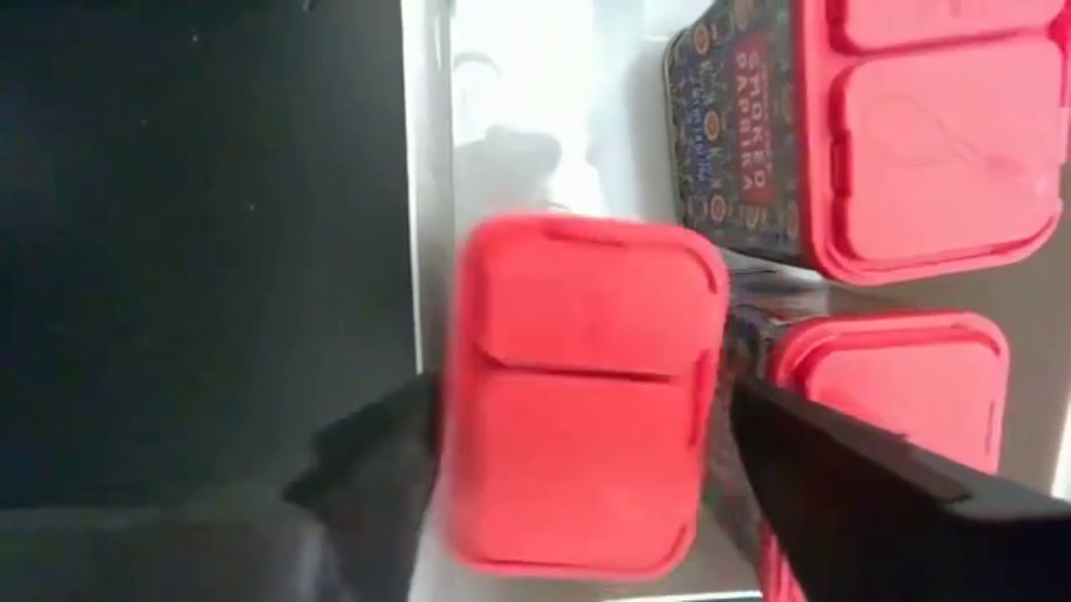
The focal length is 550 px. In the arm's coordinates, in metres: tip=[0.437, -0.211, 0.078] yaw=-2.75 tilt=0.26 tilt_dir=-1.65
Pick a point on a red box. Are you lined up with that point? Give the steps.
Red box: at (576, 393)
Where the gripper would land: (587, 397)
Error right in the image: about -0.005 m
Error up in the image: about 0.004 m
Image right, in the arm's axes = (cos(yaw), sin(yaw)) = (cos(-2.75), sin(-2.75)) = (-0.924, -0.382)
Image up, in the arm's axes = (-sin(yaw), cos(yaw)) = (0.382, -0.924)
Move = error right * image right + error up * image up = -0.005 * (-0.924, -0.382) + 0.004 * (0.382, -0.924) = (0.006, -0.002) m
New position = tip + move = (0.437, -0.211) + (0.006, -0.002) = (0.443, -0.213) m
Distance to move = sqrt(0.006^2 + (-0.002)^2) = 0.006 m
Lined up (within 0.02 m)? 0.006 < 0.02, so yes
